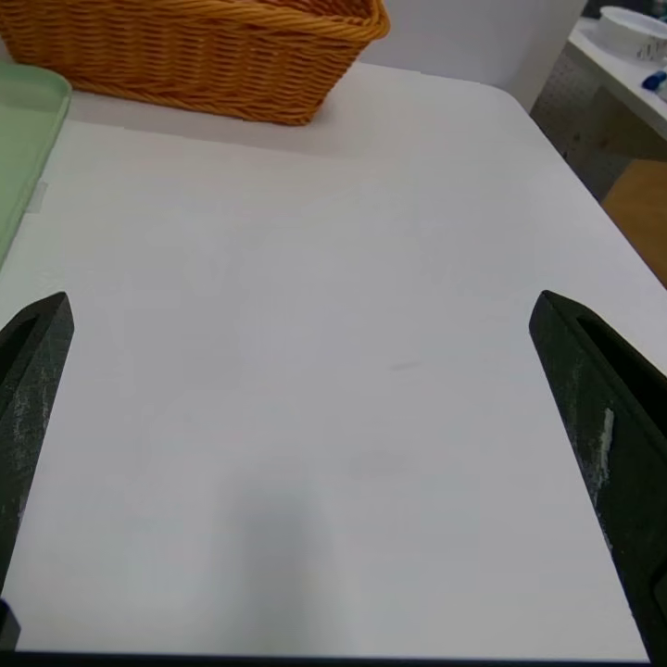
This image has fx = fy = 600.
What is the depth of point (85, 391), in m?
0.26
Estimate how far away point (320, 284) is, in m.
0.33
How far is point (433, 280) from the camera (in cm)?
35.4
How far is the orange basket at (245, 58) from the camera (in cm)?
42.7
